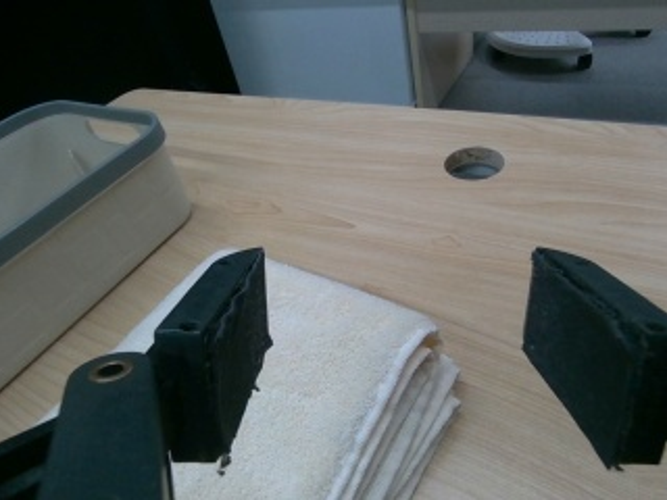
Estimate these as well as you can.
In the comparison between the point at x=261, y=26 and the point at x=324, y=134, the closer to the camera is the point at x=324, y=134.
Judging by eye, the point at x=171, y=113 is 597 mm from the camera.
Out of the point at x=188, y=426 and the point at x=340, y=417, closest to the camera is the point at x=188, y=426.
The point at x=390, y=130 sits 446 mm from the camera.
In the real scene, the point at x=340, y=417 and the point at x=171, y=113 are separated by 521 mm, point to point.
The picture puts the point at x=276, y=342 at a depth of 223 mm.
